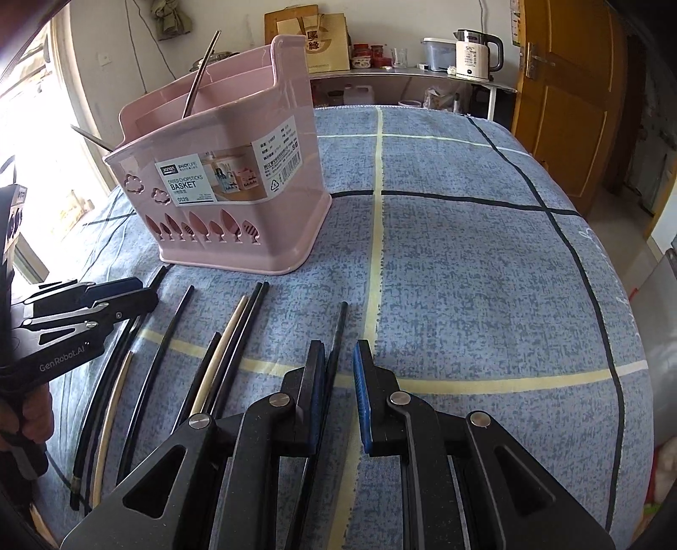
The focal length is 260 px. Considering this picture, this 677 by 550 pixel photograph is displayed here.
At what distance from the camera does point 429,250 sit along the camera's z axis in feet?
0.525

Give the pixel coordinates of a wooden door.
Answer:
(563, 97)

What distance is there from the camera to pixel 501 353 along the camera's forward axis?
0.364 feet

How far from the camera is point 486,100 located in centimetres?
82.3

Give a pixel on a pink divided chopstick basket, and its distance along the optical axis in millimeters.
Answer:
[229, 178], 117 millimeters

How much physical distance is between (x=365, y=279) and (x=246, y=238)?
0.077 m

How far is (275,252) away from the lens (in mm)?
159

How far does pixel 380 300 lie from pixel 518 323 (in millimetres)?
83

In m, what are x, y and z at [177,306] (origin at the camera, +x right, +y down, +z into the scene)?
(-0.111, 0.016, 0.157)

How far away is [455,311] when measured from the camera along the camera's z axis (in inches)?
5.15

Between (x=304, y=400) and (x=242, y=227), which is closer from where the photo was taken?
(x=304, y=400)

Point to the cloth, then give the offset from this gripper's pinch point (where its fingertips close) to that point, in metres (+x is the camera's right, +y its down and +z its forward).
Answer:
[466,254], offset (0.083, -0.056, 0.025)

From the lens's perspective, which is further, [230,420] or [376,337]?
[376,337]

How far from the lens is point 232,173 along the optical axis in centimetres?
11.4

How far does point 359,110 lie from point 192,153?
36.7 centimetres

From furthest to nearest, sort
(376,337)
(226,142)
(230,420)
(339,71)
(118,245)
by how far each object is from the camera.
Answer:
(339,71)
(118,245)
(376,337)
(226,142)
(230,420)

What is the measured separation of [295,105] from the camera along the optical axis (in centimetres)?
12.4

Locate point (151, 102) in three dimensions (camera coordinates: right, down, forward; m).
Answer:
(-0.159, -0.156, 0.138)

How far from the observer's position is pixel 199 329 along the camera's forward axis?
145 millimetres

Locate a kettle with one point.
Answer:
(478, 53)

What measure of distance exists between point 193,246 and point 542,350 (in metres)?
0.239
